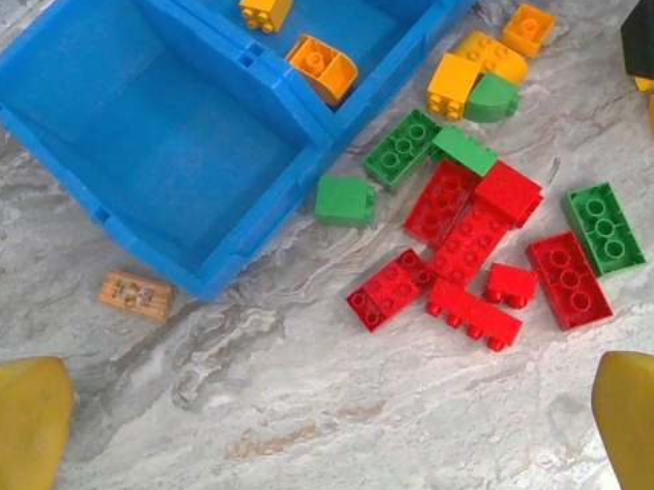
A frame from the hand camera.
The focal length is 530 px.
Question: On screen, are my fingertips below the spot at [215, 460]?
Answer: No

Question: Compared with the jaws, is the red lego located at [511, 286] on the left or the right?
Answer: Right

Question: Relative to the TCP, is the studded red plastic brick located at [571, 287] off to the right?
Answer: Yes

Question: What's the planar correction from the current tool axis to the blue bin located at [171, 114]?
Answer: Left by 14.6 cm, down by 7.7 cm

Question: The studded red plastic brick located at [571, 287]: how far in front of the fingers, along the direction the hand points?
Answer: Approximately 23.1 cm

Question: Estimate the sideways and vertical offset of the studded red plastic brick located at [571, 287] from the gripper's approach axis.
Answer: Right by 17.1 cm, down by 14.8 cm

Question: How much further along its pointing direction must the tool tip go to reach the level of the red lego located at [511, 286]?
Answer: Approximately 23.0 cm

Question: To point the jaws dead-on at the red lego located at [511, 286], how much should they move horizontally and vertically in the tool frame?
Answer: Right by 12.8 cm, down by 14.6 cm

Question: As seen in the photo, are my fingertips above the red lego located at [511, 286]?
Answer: No

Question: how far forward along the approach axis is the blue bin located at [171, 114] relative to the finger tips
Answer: Approximately 40.1 cm

